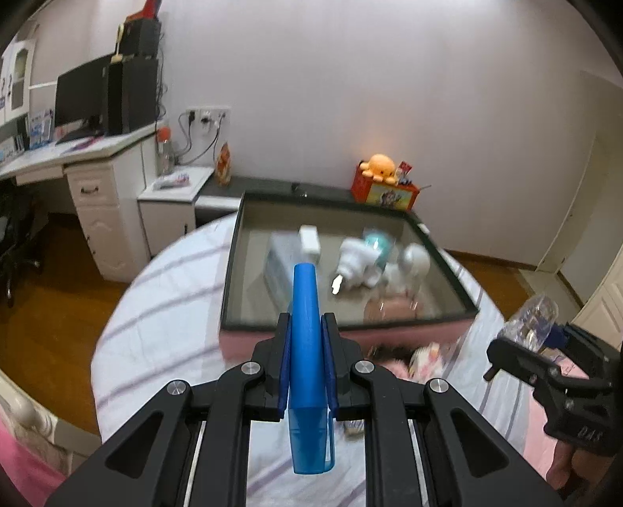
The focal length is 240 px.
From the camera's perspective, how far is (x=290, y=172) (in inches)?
52.60

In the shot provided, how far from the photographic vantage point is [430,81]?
102.2 centimetres

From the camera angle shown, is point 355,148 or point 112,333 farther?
point 355,148

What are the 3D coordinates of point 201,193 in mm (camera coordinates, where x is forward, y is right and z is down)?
(1082, -533, -296)

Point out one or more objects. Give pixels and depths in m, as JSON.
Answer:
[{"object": "blue case", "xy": [305, 353], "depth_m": 0.099}, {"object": "bed", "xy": [171, 334], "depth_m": 0.206}, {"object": "box", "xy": [441, 317], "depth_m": 0.222}]

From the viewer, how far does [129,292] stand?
23.1 cm

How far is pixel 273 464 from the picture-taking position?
0.136 meters

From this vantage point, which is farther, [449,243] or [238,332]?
[449,243]

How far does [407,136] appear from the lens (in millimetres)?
1246

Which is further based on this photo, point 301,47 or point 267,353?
point 301,47

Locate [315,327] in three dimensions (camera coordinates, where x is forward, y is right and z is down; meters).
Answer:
(0.110, 0.002, 0.034)

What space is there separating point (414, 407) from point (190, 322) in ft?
0.747

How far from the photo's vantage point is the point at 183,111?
1.026 metres

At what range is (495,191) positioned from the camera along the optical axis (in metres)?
1.493

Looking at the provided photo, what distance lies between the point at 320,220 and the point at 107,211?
0.971m

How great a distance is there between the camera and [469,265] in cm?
186.2

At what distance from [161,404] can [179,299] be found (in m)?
0.216

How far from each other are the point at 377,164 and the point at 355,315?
3.481 feet
